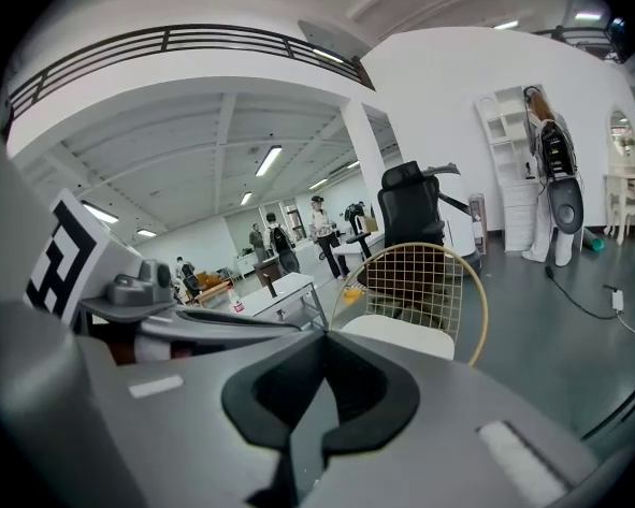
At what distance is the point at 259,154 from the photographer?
3.114 meters

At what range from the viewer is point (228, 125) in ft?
5.089

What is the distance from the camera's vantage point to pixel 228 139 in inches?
85.52

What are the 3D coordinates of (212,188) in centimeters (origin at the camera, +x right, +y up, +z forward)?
(-280.3, 173.0, 374.5)

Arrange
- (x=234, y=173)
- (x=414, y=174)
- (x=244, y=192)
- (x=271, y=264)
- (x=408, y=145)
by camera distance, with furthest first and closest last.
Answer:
(x=244, y=192)
(x=234, y=173)
(x=271, y=264)
(x=408, y=145)
(x=414, y=174)

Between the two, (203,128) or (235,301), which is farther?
(203,128)

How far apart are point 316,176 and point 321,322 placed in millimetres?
5169

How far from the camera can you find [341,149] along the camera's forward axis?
13.434 ft

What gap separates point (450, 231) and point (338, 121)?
104.97 inches

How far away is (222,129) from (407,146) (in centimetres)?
273.5

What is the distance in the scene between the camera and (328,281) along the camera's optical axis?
10.342 feet

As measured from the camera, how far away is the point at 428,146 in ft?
6.124

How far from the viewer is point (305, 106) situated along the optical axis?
78.74 inches

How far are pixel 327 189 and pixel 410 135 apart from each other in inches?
153.28

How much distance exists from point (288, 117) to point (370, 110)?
4.330 ft

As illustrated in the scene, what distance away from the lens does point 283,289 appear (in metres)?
1.323

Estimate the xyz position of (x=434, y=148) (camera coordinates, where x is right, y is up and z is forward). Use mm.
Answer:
(1705, 1560, 1804)

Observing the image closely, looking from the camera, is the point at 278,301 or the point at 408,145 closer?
the point at 278,301

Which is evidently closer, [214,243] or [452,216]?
[452,216]

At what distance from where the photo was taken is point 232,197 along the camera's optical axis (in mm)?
4950

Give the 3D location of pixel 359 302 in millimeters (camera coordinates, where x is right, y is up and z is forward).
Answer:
(419, -488, 1562)

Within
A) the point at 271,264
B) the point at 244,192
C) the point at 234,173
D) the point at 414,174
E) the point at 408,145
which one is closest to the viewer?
the point at 414,174

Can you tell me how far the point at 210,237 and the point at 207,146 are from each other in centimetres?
423.0
